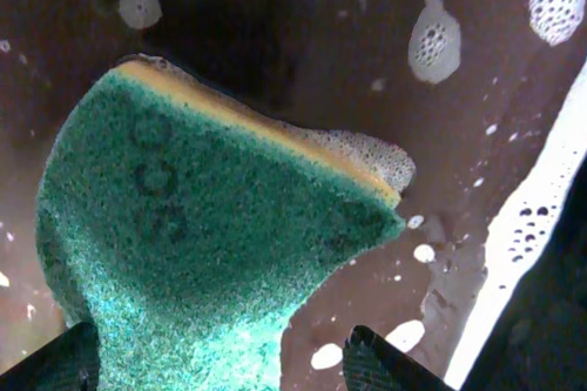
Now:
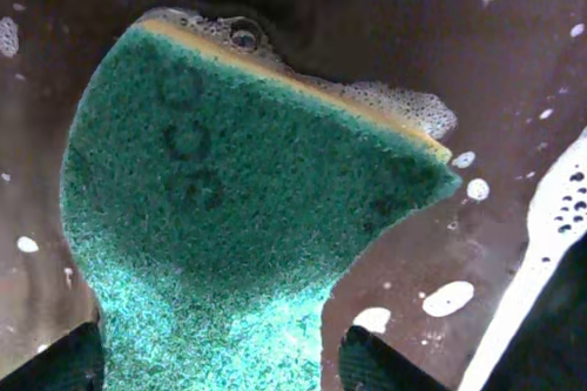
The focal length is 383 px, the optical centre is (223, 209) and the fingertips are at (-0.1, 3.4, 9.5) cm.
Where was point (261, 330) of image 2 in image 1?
[222, 357]
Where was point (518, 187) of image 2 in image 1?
[472, 223]
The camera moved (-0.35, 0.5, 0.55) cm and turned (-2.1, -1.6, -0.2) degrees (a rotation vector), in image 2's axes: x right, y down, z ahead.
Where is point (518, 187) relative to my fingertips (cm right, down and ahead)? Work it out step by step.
Match in image 1: (472, 223)
Lens distortion: small
Without the rotation = (472, 223) rotated by (2.1, 1.6, 0.2) degrees = (487, 210)
Shift in x = 487 - 518 = -31 px
Pixels from centre = 487 - 223 = 264 px
Depth = (focal length · move right - pixels from centre · move ahead) / shift = (383 · (-0.35) - 264 · 0.55) / (-31) = (-134.05 - 145.2) / (-31) = -279.25 / (-31) = 9.0 cm
Right of the camera = (x - centre x) · depth / focal length = (518 - 223) · 9.0 / 383 = 6.9 cm
Down from the camera = (y - centre y) · depth / focal length = (187 - 209) · 9.0 / 383 = -0.5 cm
From the fingertips = (right, down, depth) - fingertips = (6.9, -0.5, 9.0) - (-0.1, 3.4, 9.5) = (7.0, -3.9, -0.5) cm
Between the fingers? no
